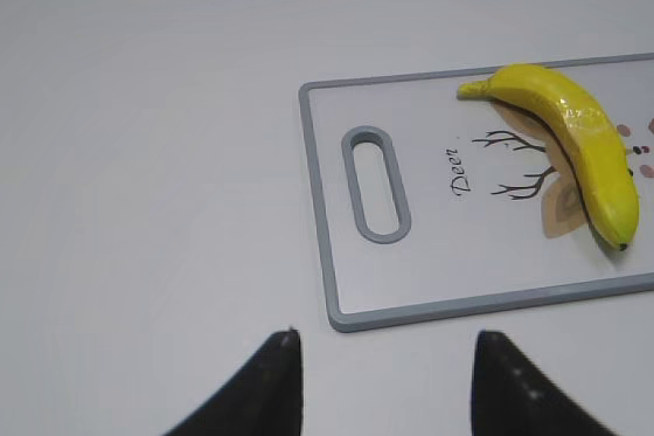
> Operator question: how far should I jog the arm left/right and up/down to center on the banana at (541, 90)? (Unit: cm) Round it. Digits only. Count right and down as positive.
12, -1
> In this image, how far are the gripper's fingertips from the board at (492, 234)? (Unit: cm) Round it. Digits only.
30
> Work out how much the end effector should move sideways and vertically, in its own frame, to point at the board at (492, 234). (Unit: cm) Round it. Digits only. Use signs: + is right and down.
8, 8
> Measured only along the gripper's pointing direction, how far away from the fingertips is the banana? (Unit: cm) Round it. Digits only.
36
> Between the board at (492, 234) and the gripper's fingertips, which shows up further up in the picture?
the board at (492, 234)
